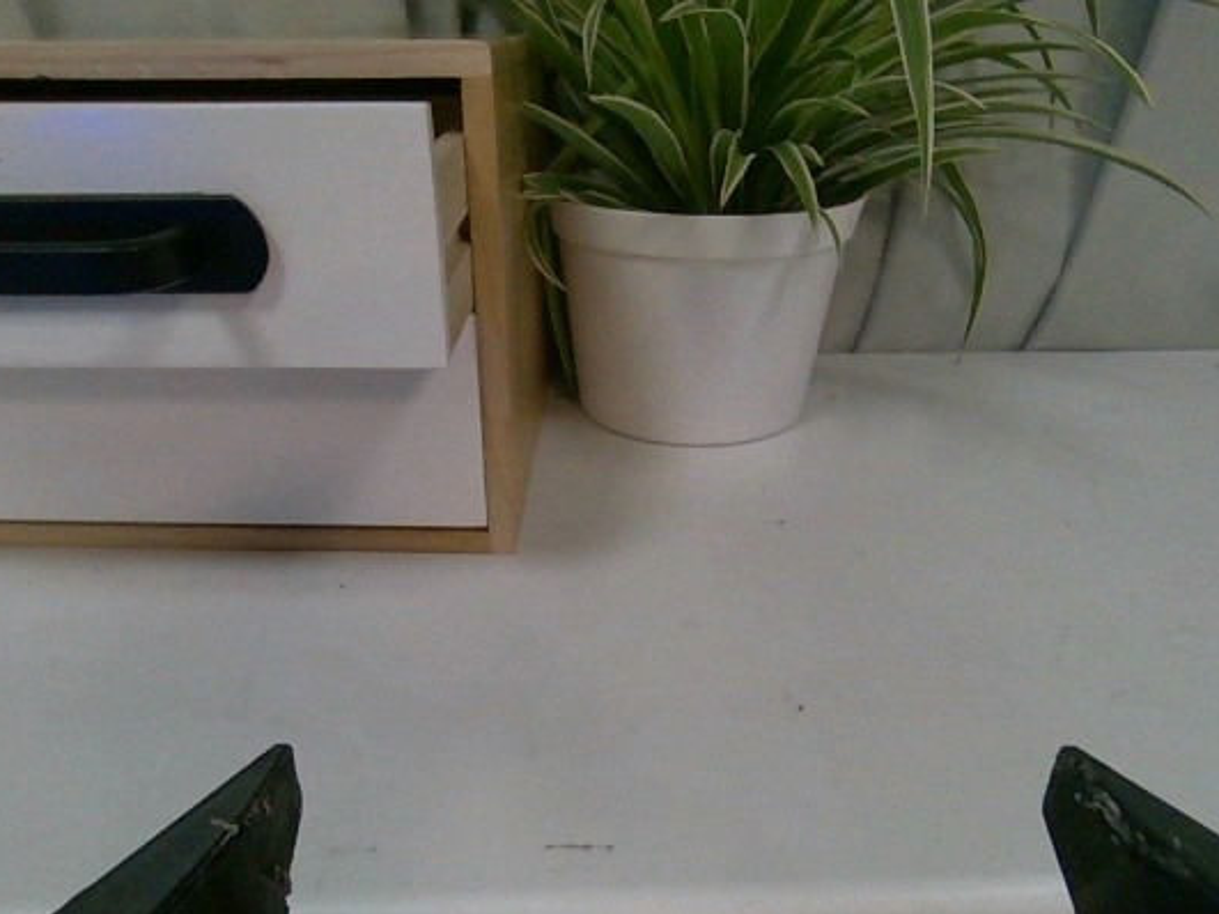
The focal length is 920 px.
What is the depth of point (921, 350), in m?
0.673
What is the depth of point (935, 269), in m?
0.635
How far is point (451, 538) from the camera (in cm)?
43.5
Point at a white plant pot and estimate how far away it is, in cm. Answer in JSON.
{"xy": [699, 311], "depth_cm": 48.4}
